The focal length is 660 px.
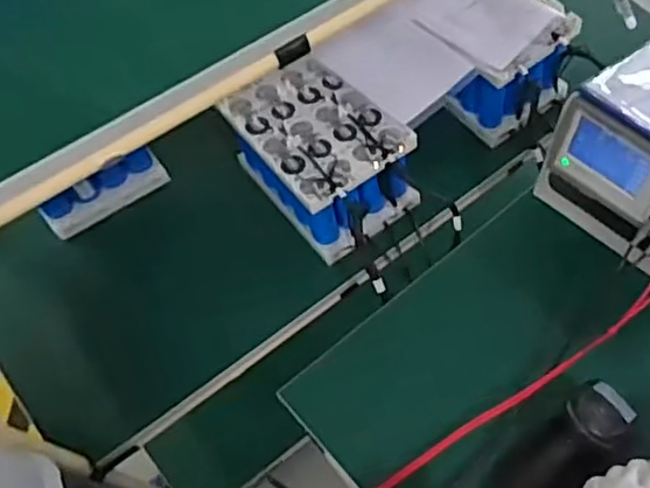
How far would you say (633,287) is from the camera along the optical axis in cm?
73.2

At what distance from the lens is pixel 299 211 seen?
0.965 m

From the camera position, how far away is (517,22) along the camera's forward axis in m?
0.969

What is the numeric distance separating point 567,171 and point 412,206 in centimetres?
32.0

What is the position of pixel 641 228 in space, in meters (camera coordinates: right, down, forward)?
(0.352, -0.019, 0.687)

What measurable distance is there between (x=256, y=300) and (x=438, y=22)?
55.4 cm

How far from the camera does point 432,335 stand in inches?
31.26

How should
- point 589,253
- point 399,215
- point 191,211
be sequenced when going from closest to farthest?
point 589,253
point 399,215
point 191,211

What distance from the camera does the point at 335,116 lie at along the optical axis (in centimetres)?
94.6

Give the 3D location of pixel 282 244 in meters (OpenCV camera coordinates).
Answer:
(-0.064, 0.002, 1.203)

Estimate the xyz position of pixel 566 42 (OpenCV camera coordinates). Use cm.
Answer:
(36.2, -30.4, 95.8)

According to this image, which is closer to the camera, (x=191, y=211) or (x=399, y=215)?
(x=399, y=215)

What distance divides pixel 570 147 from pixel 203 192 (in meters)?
0.625

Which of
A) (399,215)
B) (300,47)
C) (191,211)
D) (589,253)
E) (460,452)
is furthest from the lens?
(191,211)

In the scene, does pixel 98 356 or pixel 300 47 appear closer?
pixel 300 47

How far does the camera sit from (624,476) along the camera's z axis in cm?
50.5

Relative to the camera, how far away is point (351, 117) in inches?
36.99

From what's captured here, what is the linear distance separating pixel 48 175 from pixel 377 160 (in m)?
0.432

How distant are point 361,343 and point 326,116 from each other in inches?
13.11

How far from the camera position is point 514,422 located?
681mm

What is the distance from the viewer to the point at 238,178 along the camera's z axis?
1157 millimetres

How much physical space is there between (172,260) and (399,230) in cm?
37.5
